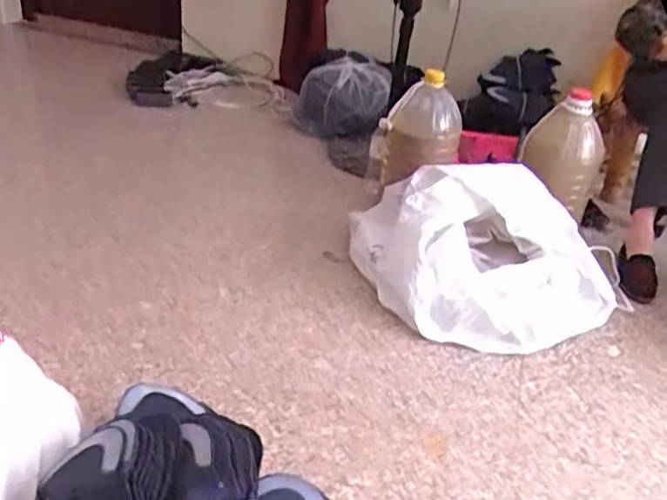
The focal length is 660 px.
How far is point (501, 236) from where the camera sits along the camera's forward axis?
64.12 inches

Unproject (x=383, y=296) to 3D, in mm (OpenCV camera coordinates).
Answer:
(106, 98, 1398)

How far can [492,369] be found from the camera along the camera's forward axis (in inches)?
51.03

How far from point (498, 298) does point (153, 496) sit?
0.79 metres

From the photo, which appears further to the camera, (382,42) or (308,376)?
(382,42)

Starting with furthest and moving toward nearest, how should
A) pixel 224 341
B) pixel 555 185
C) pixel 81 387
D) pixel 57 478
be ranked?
pixel 555 185
pixel 224 341
pixel 81 387
pixel 57 478

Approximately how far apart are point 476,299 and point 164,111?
3.625 feet

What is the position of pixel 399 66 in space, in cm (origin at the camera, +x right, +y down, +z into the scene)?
(19.8, -55.2, 199.2)

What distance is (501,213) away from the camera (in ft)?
5.05

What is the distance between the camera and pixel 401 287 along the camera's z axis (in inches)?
53.73

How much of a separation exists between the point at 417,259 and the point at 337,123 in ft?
3.07

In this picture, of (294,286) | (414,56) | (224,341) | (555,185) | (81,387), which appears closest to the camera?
(81,387)

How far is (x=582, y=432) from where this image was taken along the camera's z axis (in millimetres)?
1183

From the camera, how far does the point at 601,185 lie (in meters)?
1.98

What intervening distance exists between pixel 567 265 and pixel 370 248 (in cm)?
45.9

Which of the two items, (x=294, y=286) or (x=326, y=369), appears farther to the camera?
(x=294, y=286)

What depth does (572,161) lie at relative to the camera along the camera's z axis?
1.64 metres

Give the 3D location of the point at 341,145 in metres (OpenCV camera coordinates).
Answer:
(0.028, -0.352, 2.221)

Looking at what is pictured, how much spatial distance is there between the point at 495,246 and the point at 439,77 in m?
0.42

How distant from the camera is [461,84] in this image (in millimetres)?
2080

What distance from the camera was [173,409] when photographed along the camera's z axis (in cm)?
96.3

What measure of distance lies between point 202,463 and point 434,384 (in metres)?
0.54

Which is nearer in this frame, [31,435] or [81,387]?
[31,435]
